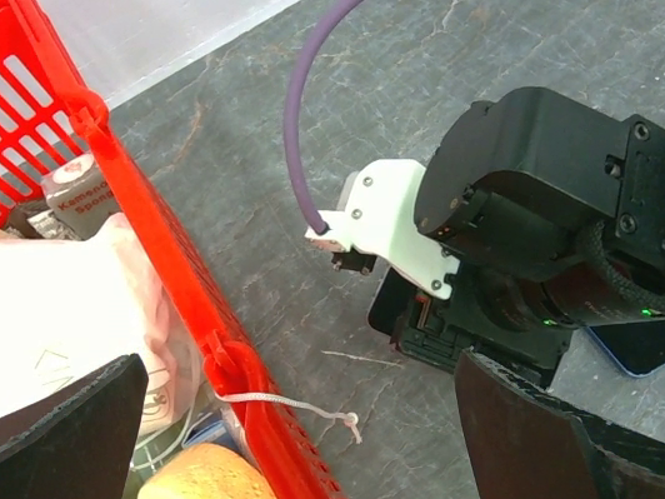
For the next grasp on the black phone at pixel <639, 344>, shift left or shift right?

Right.

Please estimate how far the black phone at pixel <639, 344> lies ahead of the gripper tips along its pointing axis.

14cm.

